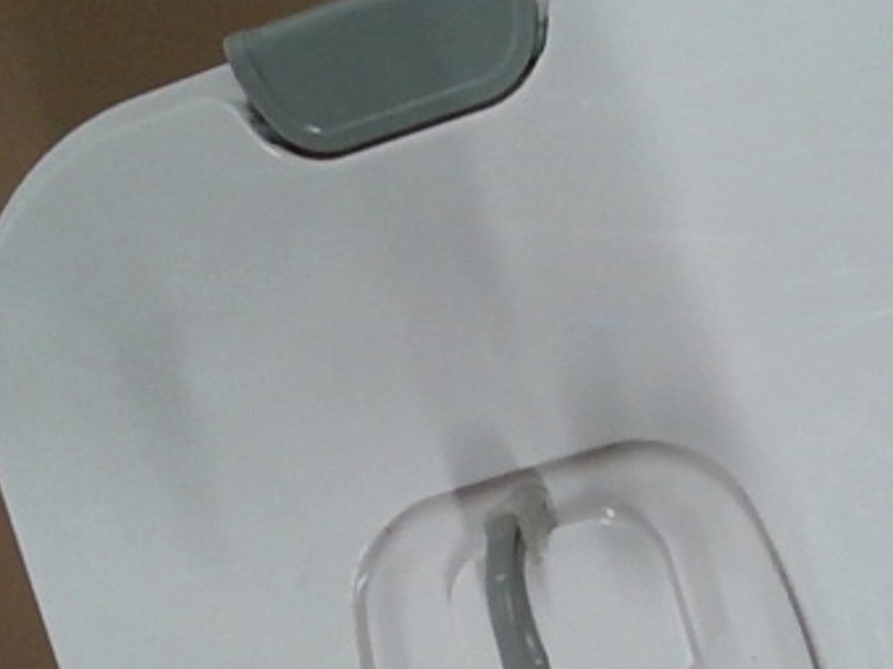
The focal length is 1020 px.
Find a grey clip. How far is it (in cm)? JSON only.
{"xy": [387, 61], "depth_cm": 20.3}
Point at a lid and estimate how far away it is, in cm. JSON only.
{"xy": [720, 292], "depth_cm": 20.6}
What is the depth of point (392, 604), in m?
0.22
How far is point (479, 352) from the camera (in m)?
0.21
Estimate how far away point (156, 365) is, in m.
0.22
